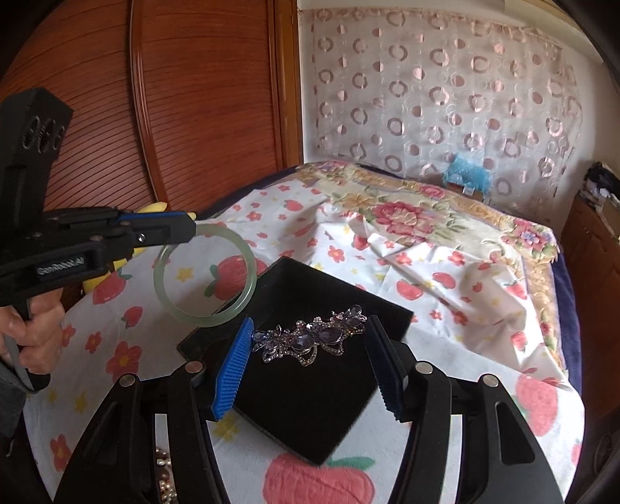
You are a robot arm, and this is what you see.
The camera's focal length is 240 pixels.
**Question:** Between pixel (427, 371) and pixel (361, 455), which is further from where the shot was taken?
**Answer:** pixel (361, 455)

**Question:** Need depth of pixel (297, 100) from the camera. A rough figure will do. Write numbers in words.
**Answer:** one hundred eighty-two centimetres

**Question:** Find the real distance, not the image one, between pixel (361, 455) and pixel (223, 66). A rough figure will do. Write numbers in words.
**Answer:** one hundred nineteen centimetres

